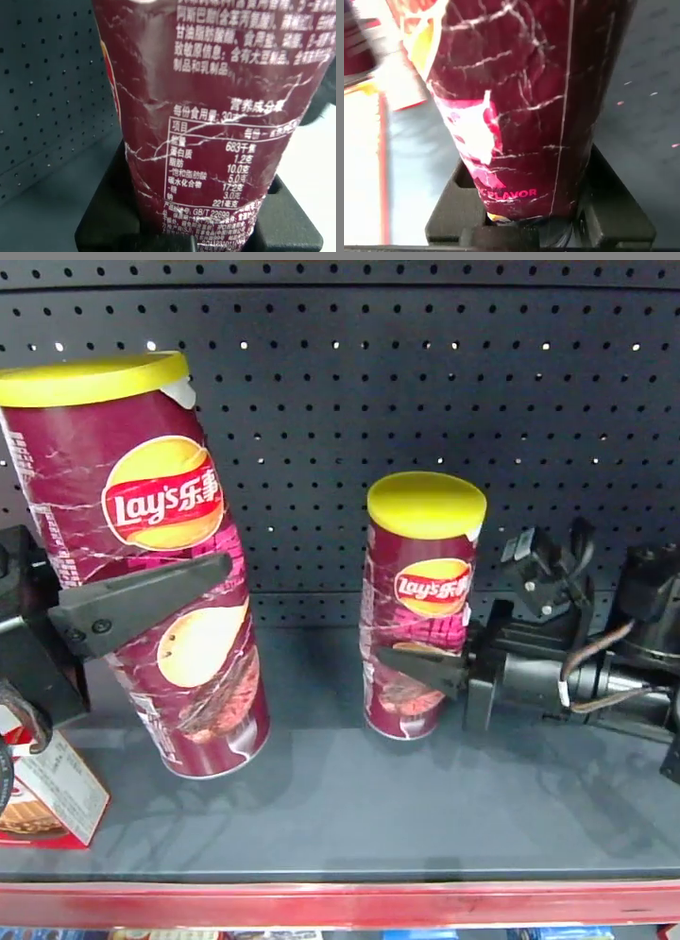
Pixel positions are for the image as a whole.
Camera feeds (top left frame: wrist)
measured depth of the point at (40, 30) (centimetres)	29.5
the point at (56, 127) camera range (centimetres)	37.6
the point at (64, 91) to the point at (24, 108) straight line (centimetres)	6.2
the point at (24, 108) range from camera (centimetres)	31.7
